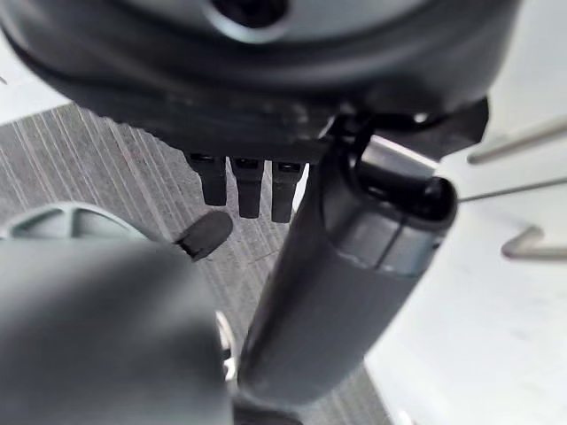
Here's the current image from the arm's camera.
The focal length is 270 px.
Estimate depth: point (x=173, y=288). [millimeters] 109mm
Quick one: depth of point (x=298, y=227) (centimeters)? 6.4cm
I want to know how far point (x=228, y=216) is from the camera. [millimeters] 604mm
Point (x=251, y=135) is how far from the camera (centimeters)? 6.1cm
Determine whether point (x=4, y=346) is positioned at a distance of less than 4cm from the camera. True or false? false
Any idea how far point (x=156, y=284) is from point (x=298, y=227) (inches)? 2.9in
